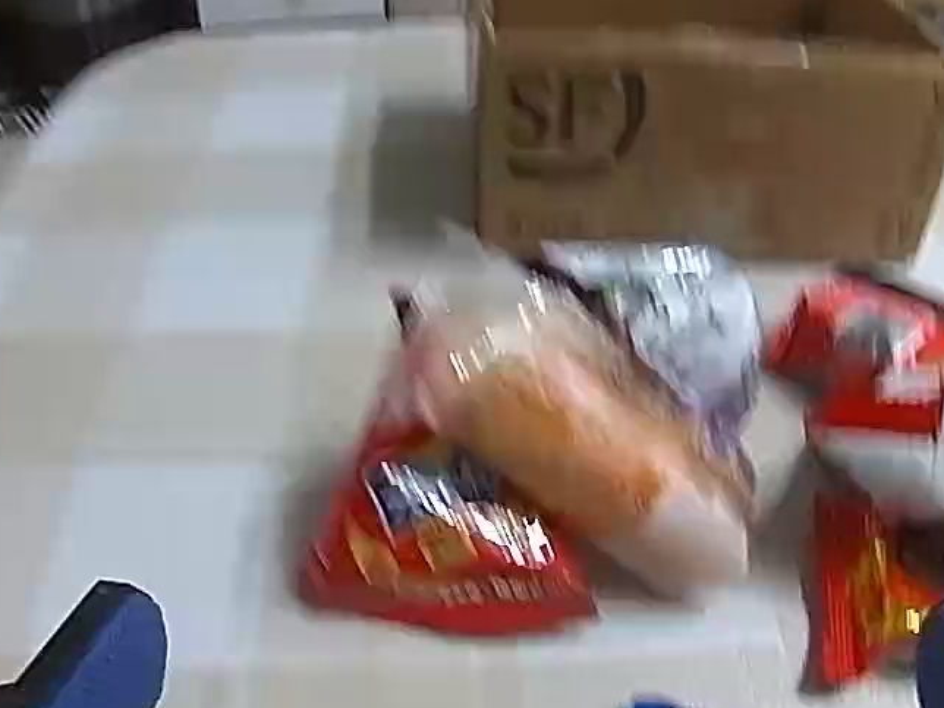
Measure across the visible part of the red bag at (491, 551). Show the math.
Physical span ≈ 9.2 cm
Opposite edges: (342, 481), (593, 600)
Span in pixels = √((593 − 342)² + (600 − 481)²) = 278 px
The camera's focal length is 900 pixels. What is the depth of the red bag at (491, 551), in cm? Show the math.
Depth = focal length × physical span ÷ span in pixels = 900 × 9.2 ÷ 278 = 29.8 cm
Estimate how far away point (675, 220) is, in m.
0.43
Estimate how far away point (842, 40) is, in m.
0.52
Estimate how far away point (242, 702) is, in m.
0.27
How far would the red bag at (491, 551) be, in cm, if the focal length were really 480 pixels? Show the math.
Depth = focal length × physical span ÷ span in pixels = 480 × 9.2 ÷ 278 = 15.9 cm
